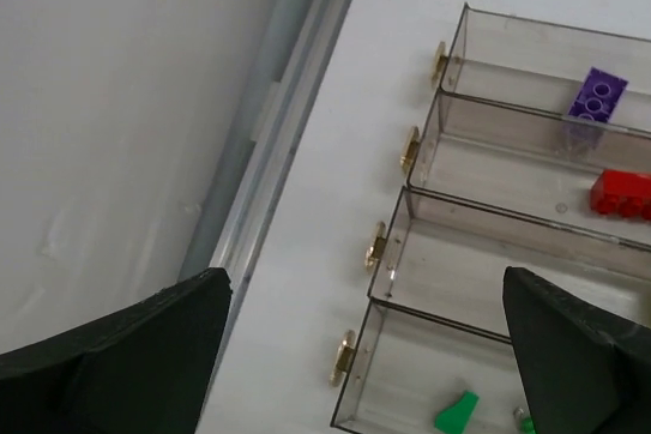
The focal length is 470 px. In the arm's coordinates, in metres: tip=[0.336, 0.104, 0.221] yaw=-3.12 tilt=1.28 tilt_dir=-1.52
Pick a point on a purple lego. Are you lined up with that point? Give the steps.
Purple lego: pixel (602, 88)
Going straight down, the gripper lands at: (405, 354)
Gap right in the picture ≈ 0.165 m
Gap up in the picture ≈ 0.198 m
Picture right, in the arm's axes = (cos(yaw), sin(yaw)) = (cos(-3.12), sin(-3.12)) = (-1.000, -0.022)
Picture up, in the arm's axes = (-sin(yaw), cos(yaw)) = (0.022, -1.000)
Move = gap right · picture right + gap up · picture up = 0.165 · (-1.000, -0.022) + 0.198 · (0.022, -1.000) = (-0.161, -0.202) m
New position = tip + move = (0.336, 0.104) + (-0.161, -0.202) = (0.175, -0.098) m
Length of the move = √((-0.161)² + (-0.202)²) = 0.258 m
Lined up (within 0.02 m)? 0.258 ≥ 0.02, so no
